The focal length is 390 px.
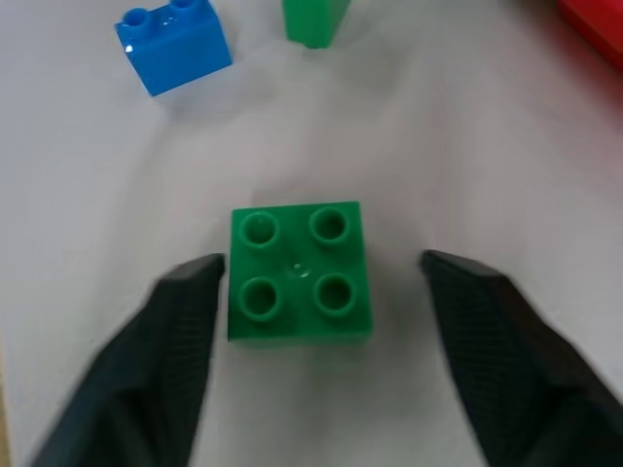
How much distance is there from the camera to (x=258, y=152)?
135 mm

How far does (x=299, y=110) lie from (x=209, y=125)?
34 millimetres

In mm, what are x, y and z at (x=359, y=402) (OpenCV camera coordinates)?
(13, 42, 96)

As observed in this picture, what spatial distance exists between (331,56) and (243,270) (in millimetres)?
99

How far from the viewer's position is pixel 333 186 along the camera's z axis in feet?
0.412

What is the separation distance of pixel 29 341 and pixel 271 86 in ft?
0.381

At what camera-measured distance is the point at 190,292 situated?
7.5 centimetres

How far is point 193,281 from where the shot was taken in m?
0.078

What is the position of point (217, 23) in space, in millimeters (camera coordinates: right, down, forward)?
(-30, -71, 130)

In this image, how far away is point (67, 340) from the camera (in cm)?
11.1

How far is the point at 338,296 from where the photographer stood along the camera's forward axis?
0.293ft

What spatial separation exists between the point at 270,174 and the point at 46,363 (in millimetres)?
87

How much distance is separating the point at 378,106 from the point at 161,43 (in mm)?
77

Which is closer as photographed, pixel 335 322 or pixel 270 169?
pixel 335 322

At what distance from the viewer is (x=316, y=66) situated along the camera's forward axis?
14.8 cm

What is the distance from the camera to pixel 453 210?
11.7 cm

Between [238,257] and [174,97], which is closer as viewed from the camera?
[238,257]

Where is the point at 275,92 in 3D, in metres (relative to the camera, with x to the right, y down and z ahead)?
(-0.011, -0.053, 0.145)

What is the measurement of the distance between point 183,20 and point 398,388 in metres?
0.132

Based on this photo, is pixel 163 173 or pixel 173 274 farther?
pixel 163 173

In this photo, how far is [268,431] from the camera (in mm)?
95
